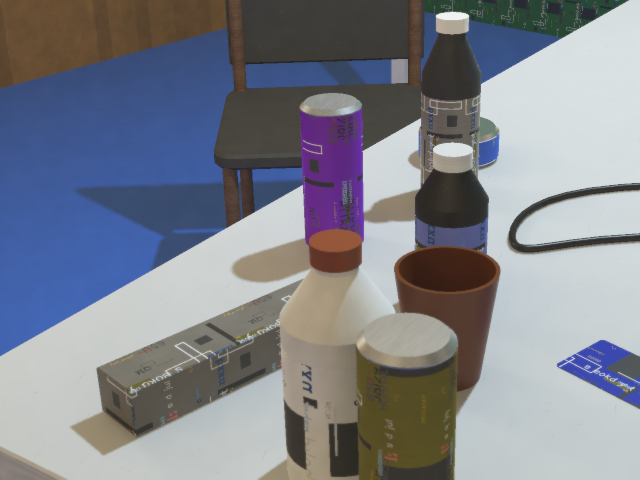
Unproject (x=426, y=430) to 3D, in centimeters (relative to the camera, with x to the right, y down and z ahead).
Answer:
(5.5, 9.8, 55.4)

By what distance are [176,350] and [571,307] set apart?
0.318 metres

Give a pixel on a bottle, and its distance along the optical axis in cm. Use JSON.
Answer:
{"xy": [450, 92], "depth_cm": 98.7}

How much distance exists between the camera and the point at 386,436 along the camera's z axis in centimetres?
55.8

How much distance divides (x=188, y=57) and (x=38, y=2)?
617 millimetres

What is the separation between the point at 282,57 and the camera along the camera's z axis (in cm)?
231.0

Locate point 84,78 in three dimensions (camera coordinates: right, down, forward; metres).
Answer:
(-0.893, -0.612, 4.065)

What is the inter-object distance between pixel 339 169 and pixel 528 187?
250mm

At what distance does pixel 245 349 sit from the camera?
75.2cm

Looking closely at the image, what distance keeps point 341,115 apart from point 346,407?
341 millimetres

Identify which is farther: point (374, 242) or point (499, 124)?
point (499, 124)

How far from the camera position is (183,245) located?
8.892ft

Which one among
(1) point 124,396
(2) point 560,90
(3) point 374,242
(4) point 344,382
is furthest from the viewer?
(2) point 560,90

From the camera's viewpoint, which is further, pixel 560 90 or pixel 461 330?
pixel 560 90

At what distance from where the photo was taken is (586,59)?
146.7cm

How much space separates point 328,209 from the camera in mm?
926

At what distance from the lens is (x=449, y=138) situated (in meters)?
1.007

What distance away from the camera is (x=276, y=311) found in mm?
785
